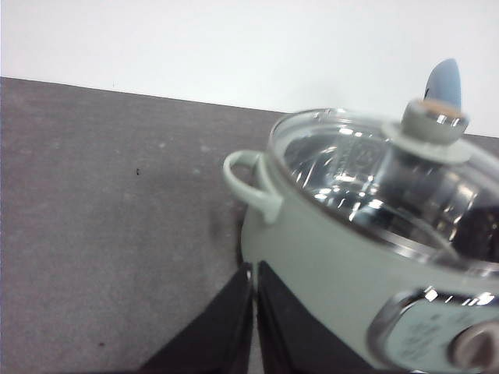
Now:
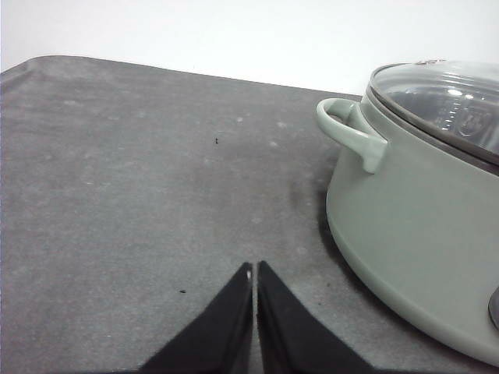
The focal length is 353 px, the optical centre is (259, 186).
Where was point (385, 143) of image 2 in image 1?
[280, 201]
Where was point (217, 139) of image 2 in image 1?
[138, 170]
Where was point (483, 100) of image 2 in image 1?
[371, 136]
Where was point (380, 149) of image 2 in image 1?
[276, 205]
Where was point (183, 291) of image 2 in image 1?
[102, 344]
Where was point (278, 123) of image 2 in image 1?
[201, 147]
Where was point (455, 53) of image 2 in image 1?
[362, 74]
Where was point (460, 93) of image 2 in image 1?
[351, 132]
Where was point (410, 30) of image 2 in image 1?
[322, 54]
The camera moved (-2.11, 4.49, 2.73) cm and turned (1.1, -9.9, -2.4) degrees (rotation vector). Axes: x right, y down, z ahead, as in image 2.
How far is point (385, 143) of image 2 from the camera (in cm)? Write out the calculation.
Same point in image 1: (280, 201)
Lens distortion: small
With the camera's turn undone = (280, 201) rotated by (-1.1, 9.9, 2.4) degrees = (342, 210)
Parallax in y = 210 - 143 = 67 px
Pixels from centre = 210 - 186 = 24 px
Depth = (focal length * move down - pixels from centre * move ahead) / parallax = (353 * 4.49 - 24 * 2.73) / 67 = (1584.97 - 65.52) / 67 = 1519.45 / 67 = 22.7 cm
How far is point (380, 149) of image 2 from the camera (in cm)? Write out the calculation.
Same point in image 1: (276, 205)
Lens distortion: small
With the camera's turn undone = (276, 205) rotated by (-1.1, 9.9, 2.4) degrees = (337, 214)
Parallax in y = 214 - 149 = 65 px
Pixels from centre = 214 - 186 = 28 px
Depth = (focal length * move down - pixels from centre * move ahead) / parallax = (353 * 4.49 - 28 * 2.73) / 65 = (1584.97 - 76.44) / 65 = 1508.53 / 65 = 23.2 cm
